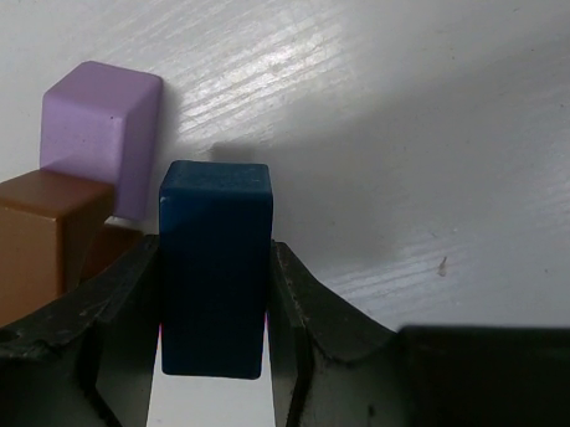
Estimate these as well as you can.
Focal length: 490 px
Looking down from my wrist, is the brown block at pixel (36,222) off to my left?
Yes
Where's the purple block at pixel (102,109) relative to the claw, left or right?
left
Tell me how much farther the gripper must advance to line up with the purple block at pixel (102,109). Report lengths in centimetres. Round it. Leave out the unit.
3
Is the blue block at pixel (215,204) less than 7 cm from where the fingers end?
Yes
